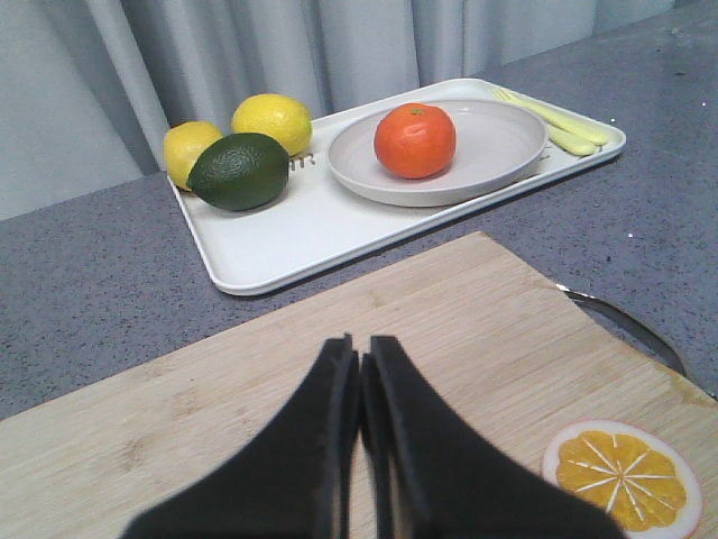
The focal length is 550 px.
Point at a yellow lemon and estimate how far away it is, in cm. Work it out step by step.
Location: (281, 117)
Endpoints: (240, 104), (311, 135)
Span in the image = sqrt((311 - 240)^2 + (135 - 104)^2) = 77 px
Physical span ≈ 7.5 cm
Depth = focal length * physical span / span in the image = 550 * 7.5 / 77 = 53.6 cm
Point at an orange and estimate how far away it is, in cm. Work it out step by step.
Location: (415, 137)
Endpoints: (374, 141), (456, 141)
Span in the image = 456 - 374 = 82 px
Physical span ≈ 7.0 cm
Depth = focal length * physical span / span in the image = 550 * 7.0 / 82 = 47.0 cm
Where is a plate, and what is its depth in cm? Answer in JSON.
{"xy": [502, 139], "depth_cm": 53.2}
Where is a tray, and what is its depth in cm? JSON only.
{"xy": [320, 225], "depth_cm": 45.1}
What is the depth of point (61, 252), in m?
0.478
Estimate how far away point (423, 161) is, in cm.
45.9
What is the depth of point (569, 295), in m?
0.339
